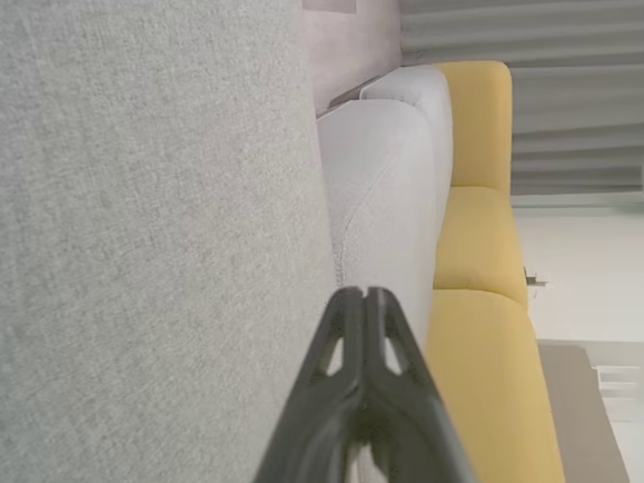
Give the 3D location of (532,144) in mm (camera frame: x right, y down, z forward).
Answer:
(1396, -648, 3537)

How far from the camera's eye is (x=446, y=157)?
2.127m

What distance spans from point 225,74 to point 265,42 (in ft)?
0.204

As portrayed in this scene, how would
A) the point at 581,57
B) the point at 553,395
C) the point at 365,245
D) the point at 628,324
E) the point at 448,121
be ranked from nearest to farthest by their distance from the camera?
the point at 365,245 → the point at 553,395 → the point at 628,324 → the point at 448,121 → the point at 581,57

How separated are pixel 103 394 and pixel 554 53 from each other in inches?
145.34

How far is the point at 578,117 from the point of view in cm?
340.4

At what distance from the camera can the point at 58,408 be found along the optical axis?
0.478ft

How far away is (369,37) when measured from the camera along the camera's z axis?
2454 millimetres

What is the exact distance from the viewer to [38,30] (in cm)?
14.4

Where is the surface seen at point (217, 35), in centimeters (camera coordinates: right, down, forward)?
(-4.4, -8.8, 23.8)

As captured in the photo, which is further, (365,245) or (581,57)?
(581,57)

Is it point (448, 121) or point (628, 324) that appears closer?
point (628, 324)

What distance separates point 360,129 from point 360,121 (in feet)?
0.361

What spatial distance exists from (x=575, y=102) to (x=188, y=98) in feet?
12.055

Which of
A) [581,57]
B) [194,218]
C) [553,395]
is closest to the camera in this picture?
[194,218]

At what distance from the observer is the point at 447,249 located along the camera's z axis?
1979 mm

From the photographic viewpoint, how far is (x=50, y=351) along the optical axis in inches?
5.66

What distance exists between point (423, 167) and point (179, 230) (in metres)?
1.127

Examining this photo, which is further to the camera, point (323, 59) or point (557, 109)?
point (557, 109)

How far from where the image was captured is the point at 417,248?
1.086 m

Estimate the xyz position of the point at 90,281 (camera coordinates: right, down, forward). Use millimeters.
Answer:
(-65, 11, 158)

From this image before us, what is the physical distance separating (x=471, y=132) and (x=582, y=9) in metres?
1.235

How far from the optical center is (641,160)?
3406 millimetres
